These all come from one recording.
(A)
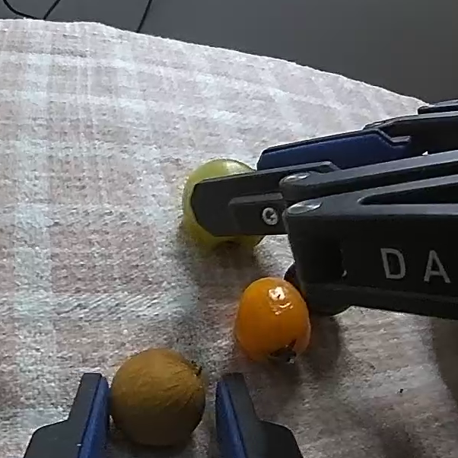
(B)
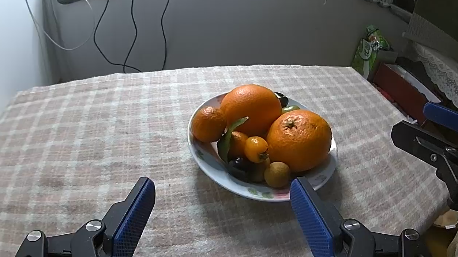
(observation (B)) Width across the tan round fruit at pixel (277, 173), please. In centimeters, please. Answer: I'd put it at 2.6 centimeters.
